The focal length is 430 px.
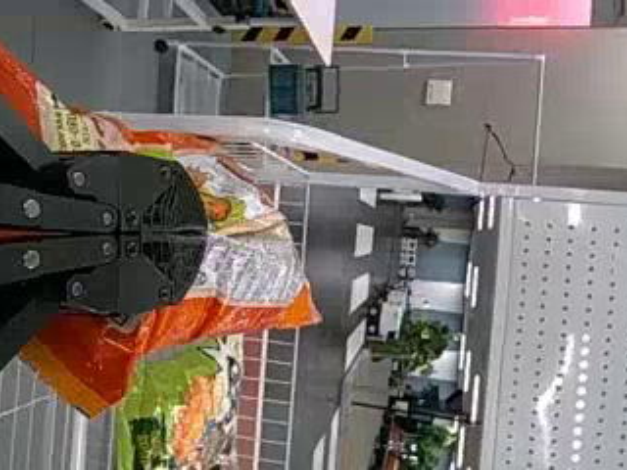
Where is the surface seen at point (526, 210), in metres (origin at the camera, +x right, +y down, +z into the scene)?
(0.259, -0.030, 0.494)

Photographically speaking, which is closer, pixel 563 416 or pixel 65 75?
pixel 563 416

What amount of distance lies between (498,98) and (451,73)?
0.868 feet

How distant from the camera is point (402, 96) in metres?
2.12

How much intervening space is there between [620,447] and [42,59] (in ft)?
5.40

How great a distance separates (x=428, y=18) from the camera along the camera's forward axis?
220.0 cm

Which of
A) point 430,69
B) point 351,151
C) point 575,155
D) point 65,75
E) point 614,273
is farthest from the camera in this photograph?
point 430,69

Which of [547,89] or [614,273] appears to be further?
[547,89]

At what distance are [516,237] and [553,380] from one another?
0.591 feet

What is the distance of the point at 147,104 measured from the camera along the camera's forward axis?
178.9 cm

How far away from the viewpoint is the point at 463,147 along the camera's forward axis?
80.12 inches

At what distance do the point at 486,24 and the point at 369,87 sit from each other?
680mm

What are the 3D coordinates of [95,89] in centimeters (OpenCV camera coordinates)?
(-75.2, -50.7, 152.6)

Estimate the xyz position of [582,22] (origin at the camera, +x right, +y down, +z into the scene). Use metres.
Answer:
(1.361, -1.076, 2.012)

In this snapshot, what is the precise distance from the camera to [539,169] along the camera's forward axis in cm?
203.1

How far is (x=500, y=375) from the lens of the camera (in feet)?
1.66

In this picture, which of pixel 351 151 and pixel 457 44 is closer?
pixel 351 151

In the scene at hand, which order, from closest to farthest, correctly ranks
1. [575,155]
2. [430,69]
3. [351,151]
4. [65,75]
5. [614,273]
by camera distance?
[351,151] < [614,273] < [65,75] < [575,155] < [430,69]

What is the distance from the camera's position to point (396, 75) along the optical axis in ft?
7.00

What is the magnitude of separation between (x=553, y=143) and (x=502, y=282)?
5.750 ft

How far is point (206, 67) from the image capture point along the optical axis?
210.5 cm

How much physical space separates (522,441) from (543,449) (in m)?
0.03

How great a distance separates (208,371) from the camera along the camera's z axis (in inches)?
17.35
